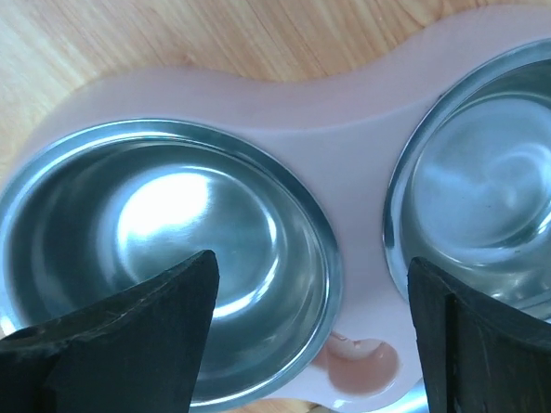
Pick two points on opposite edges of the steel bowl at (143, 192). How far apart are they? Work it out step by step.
Actual span ≈ 12.9 cm
Edge pixels: (7, 185), (331, 326)
Span in pixels = √((331 - 7)² + (326 - 185)²) = 353 px
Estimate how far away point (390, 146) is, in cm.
14.6
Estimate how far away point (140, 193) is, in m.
0.185
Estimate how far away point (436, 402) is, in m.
0.109
